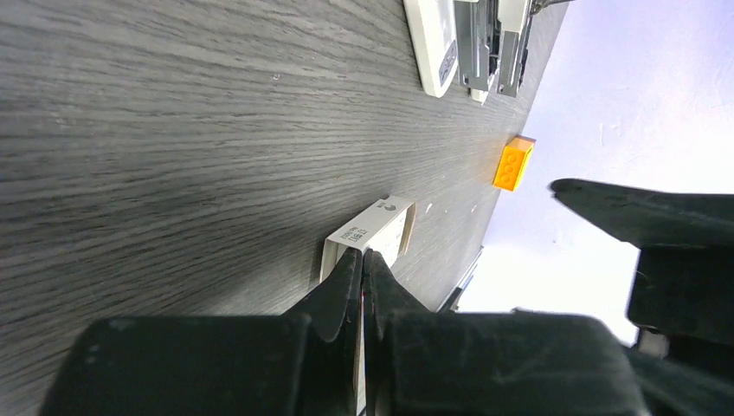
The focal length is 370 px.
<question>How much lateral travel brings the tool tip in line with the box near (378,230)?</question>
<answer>right: 0.3 in</answer>
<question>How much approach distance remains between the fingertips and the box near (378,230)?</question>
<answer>0.4 in</answer>
